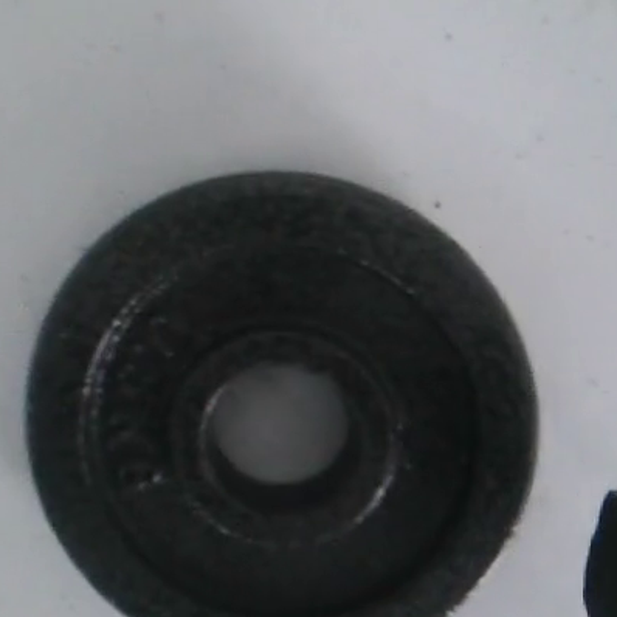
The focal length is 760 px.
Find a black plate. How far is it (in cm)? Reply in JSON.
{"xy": [436, 357], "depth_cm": 13.6}
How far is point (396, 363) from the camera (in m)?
0.136
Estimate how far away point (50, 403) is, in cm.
13.6
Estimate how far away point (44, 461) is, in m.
0.138
